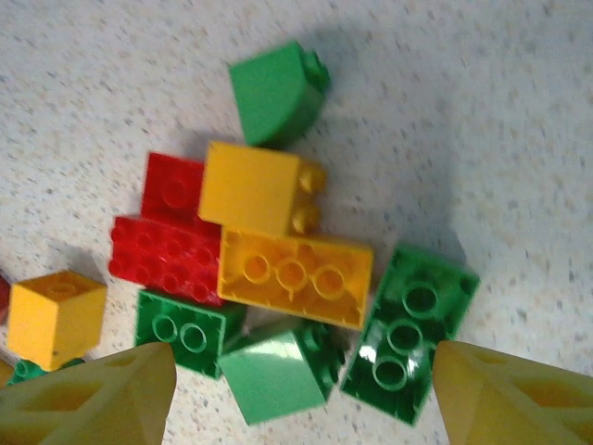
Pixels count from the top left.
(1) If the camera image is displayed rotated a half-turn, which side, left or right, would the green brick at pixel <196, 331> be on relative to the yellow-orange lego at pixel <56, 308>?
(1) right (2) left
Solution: (2)
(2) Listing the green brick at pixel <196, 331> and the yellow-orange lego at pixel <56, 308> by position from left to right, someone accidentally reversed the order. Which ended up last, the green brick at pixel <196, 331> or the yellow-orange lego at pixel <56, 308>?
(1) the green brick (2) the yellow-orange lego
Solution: (2)
